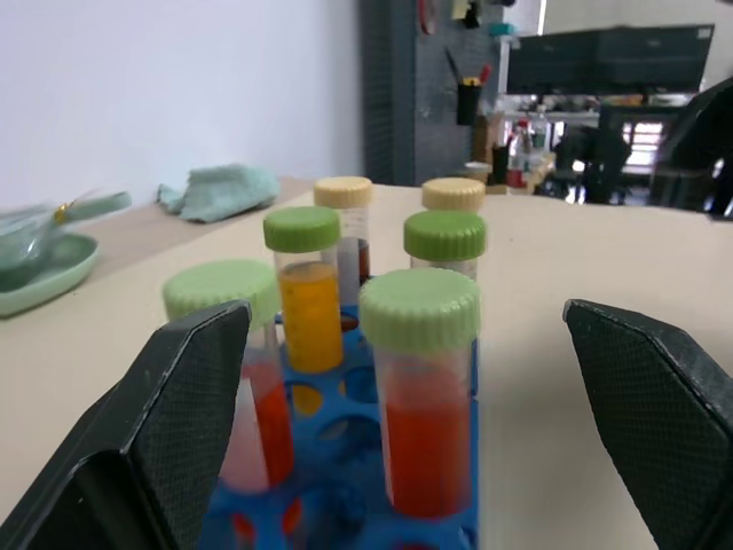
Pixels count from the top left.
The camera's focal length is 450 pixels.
Is the point at (431, 457) at less than 200 millimetres from the camera? Yes or no?
Answer:
yes
Is the point at (175, 189) at less than 300 millimetres from the camera? Yes or no?
Answer:
no
Is the point at (317, 503) at less than 80 millimetres from the camera? Yes or no?
Answer:
no
Is the point at (340, 287) at less than 140 millimetres from the camera? Yes or no?
Answer:
no
Is the point at (261, 516) at less than 330 millimetres from the camera? Yes or no?
Answer:
yes
Is the point at (477, 224) at less than 300 millimetres from the camera? Yes or no?
Answer:
yes
Along the viewing direction, how far away is the point at (458, 416) in mm?
Answer:
approx. 138 millimetres
Based on this photo, what's the distance between the point at (175, 189) and the point at (261, 516) in mm?
Answer:
approx. 692 millimetres
